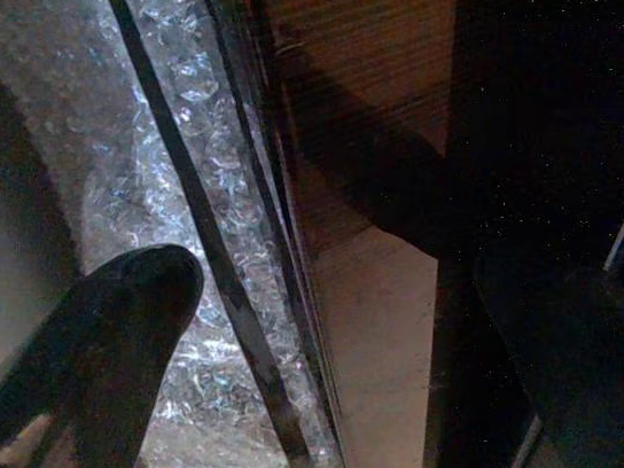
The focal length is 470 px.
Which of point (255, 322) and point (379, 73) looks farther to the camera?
point (255, 322)

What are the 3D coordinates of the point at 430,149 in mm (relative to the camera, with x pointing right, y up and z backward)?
(22, 16, -86)

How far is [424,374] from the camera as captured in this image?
0.417ft

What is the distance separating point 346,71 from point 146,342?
56mm

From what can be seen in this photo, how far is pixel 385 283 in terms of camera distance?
10.6 centimetres

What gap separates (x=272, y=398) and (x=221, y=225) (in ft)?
0.236

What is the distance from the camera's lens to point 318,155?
0.082 m

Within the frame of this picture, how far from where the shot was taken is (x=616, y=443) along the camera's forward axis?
62 millimetres

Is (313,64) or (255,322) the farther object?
(255,322)

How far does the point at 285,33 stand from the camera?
0.069 meters

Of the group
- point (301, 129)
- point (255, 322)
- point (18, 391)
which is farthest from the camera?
point (255, 322)

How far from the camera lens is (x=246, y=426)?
16.3cm

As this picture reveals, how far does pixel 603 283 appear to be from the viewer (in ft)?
0.227

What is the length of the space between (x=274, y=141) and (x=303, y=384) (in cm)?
9.5

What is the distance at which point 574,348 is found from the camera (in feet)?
0.226

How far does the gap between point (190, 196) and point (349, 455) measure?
10.2 cm

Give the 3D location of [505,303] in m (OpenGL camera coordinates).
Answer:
(0.036, -0.013, -0.086)

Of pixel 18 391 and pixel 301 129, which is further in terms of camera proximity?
pixel 301 129

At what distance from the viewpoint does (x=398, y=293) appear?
108mm

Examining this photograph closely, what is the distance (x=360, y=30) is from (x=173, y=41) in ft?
0.115

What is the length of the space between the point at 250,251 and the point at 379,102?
0.051 meters

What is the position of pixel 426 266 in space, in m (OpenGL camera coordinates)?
(0.026, -0.007, -0.105)

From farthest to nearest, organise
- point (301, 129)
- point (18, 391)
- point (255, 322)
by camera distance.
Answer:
point (255, 322)
point (301, 129)
point (18, 391)
